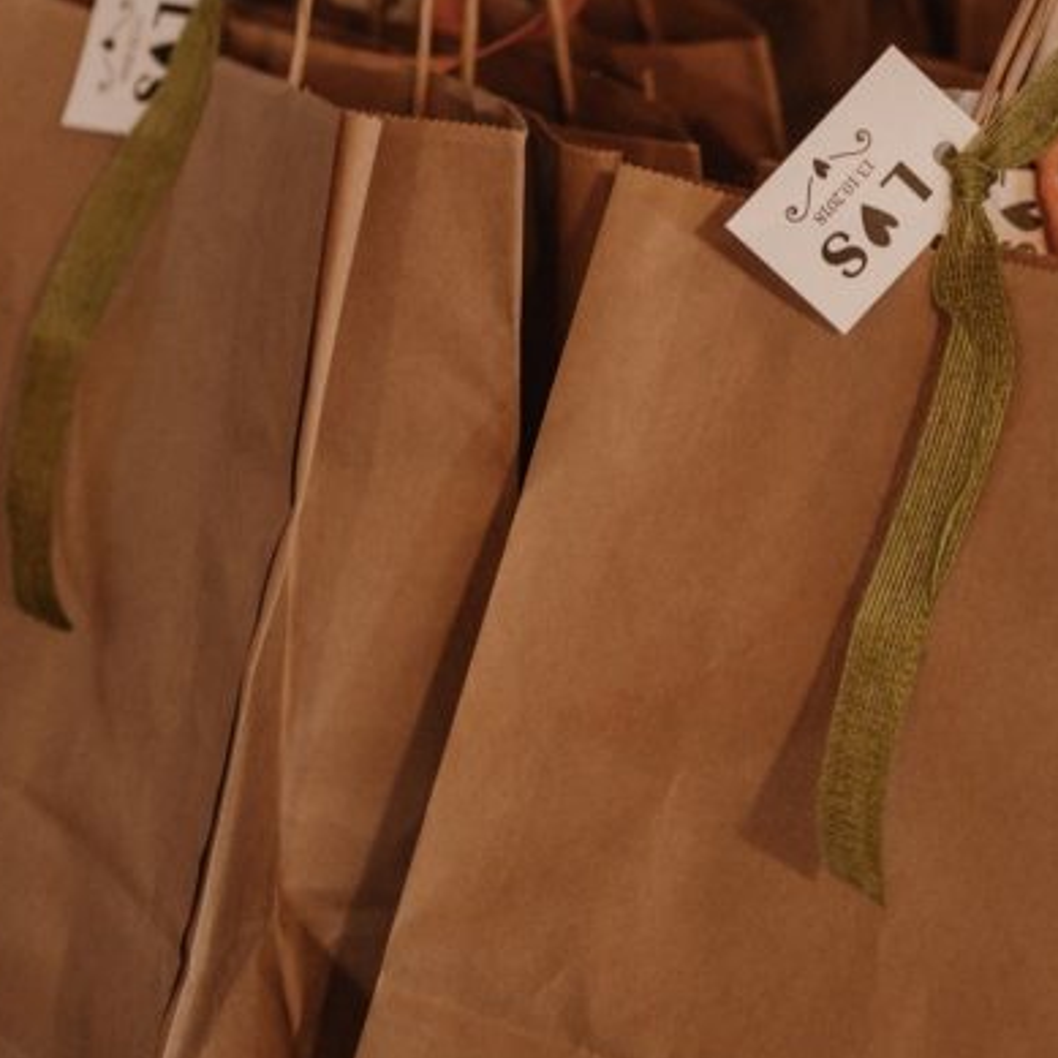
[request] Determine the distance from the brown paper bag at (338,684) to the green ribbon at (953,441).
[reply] Around 16.4 cm.
